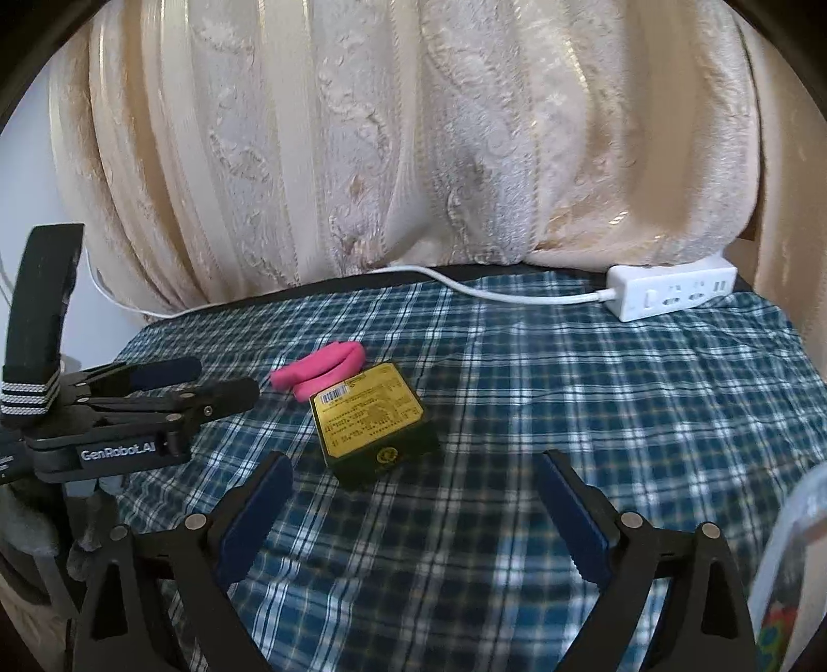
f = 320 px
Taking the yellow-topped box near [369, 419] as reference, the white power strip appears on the right side in the photo.
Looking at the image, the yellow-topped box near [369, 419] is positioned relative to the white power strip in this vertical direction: down.
